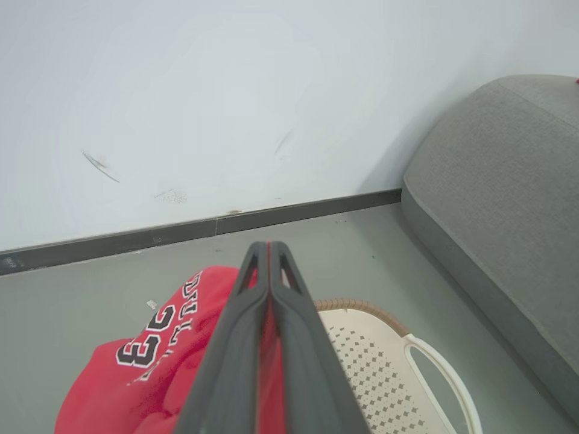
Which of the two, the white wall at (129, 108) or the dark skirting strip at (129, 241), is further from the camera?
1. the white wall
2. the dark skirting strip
2.
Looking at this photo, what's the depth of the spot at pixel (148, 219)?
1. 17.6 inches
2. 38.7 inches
1.
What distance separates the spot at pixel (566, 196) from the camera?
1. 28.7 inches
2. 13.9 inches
2.
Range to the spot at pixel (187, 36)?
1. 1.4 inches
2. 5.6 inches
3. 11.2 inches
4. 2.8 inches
3.
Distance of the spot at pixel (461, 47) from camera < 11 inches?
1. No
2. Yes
1.
